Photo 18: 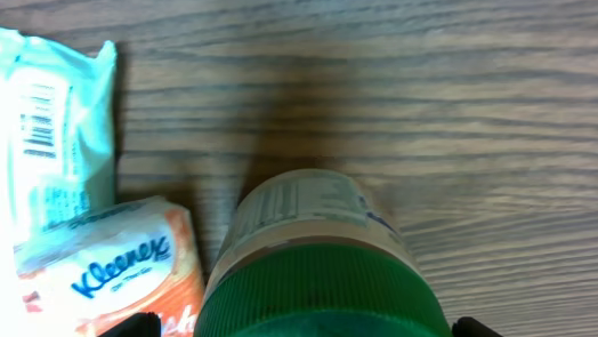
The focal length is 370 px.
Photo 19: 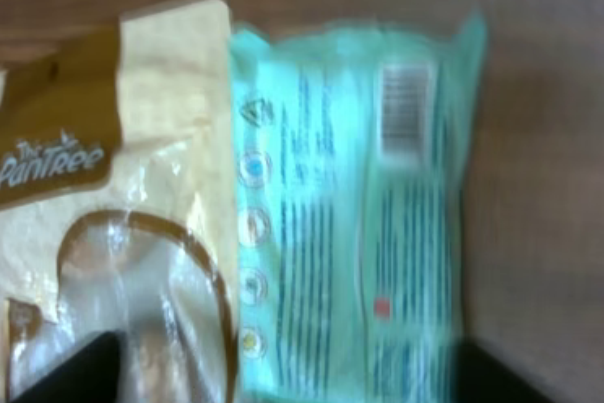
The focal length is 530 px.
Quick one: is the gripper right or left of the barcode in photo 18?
Right
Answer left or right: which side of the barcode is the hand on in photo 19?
Left
